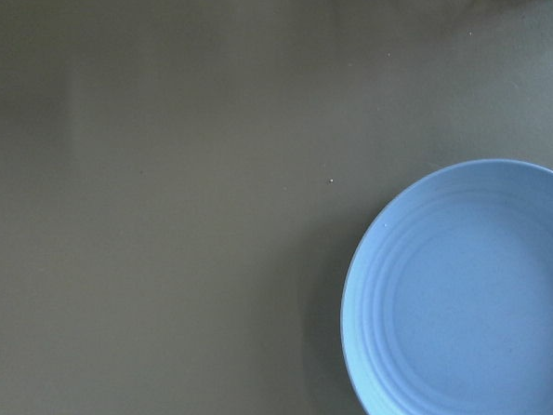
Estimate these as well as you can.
- Checking: how far is the spot at [351, 15] from my camera right now?
- around 338 millimetres
- What's the camera's distance to the plate at pixel [468, 301]?
- around 331 millimetres
- What distance is the spot at [160, 143] from the camera at?
- around 324 millimetres
- I'd like the distance from the camera to the spot at [60, 28].
- around 324 millimetres
- Tell me the distance between the camera and the spot at [20, 160].
- around 318 millimetres
- Range to the spot at [6, 408]?
- around 309 millimetres
- How far away from the viewer does the spot at [339, 60] sit?
- around 336 millimetres
